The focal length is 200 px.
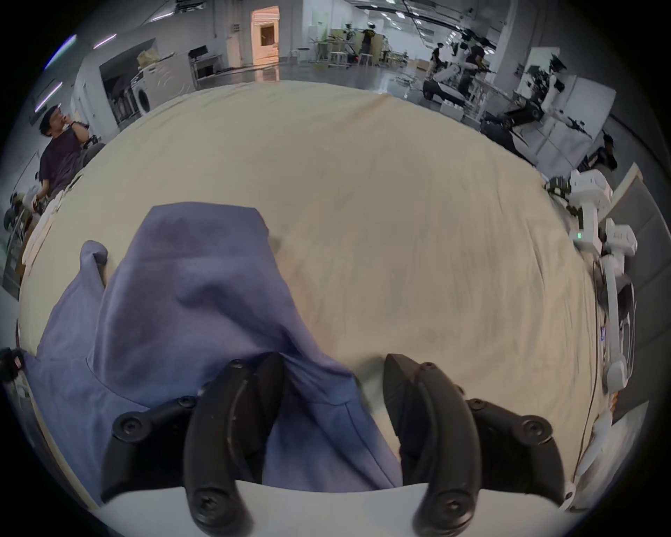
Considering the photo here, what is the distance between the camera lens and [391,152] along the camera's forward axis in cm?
20.5

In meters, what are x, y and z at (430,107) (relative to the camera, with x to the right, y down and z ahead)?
(1.334, -2.263, 1.963)

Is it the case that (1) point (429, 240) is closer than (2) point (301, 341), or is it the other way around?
(2) point (301, 341)

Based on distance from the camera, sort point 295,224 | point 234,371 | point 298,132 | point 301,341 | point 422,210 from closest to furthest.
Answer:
point 234,371, point 301,341, point 295,224, point 422,210, point 298,132

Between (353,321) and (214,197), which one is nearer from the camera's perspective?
(353,321)

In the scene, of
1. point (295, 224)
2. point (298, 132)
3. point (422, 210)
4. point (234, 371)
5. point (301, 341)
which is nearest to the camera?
point (234, 371)

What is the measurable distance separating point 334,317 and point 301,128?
24.5 cm

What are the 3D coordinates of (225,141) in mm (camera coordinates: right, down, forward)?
(-145, -168, 200)

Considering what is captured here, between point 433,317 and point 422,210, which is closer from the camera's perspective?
point 433,317

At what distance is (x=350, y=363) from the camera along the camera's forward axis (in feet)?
0.358

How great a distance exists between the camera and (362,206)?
156 mm

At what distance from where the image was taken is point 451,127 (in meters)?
0.309

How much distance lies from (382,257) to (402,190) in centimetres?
8.2

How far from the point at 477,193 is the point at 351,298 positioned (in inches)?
8.32

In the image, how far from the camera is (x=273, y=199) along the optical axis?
15.2cm

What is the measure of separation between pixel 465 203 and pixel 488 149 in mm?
288

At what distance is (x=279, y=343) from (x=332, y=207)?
0.348 feet

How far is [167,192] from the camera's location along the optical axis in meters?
0.153

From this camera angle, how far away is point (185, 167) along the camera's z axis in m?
0.173

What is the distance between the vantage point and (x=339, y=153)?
0.192m

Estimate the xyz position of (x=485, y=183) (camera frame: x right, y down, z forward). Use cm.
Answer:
(21.1, -12.0, 20.9)

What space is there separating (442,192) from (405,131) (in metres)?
0.147

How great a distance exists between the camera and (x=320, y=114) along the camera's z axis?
0.249 m
